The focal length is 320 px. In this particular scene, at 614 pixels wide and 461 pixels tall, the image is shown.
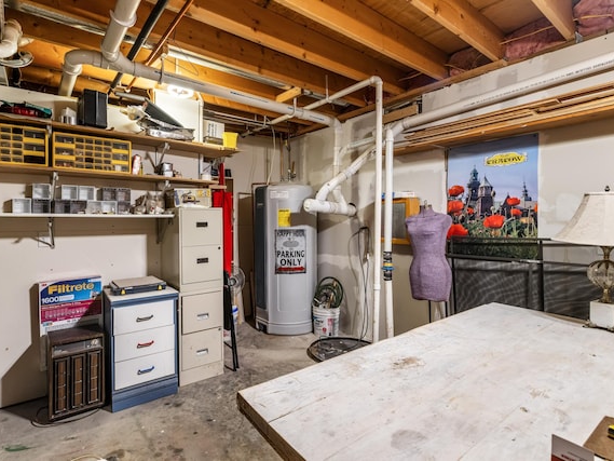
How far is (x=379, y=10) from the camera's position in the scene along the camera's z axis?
89.1 inches

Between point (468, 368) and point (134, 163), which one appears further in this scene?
point (134, 163)

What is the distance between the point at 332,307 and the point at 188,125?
8.23ft

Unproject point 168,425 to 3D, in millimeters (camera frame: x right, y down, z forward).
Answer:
(-937, 1321, 2153)

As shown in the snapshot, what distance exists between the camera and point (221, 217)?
9.45 feet

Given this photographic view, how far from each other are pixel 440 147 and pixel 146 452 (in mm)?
3113

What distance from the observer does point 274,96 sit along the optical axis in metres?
3.48

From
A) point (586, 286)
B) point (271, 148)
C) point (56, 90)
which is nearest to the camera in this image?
point (586, 286)

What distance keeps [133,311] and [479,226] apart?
2776mm

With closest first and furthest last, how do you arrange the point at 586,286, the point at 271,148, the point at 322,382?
the point at 322,382, the point at 586,286, the point at 271,148

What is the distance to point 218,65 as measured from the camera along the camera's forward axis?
2.55 meters

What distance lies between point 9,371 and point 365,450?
2933 millimetres

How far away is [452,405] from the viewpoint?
3.11 feet

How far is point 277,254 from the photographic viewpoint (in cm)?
382

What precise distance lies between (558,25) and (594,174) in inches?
37.5

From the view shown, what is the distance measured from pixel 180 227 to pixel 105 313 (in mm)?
890

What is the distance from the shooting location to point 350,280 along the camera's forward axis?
386cm

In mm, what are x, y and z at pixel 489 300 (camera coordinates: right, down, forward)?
(1373, 529, 2491)

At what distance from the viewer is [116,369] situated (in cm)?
229

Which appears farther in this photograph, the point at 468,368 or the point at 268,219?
the point at 268,219

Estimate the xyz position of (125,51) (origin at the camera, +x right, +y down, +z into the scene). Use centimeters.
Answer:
(-148, -147, 259)

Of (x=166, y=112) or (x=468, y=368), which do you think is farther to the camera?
(x=166, y=112)

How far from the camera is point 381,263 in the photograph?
320 centimetres
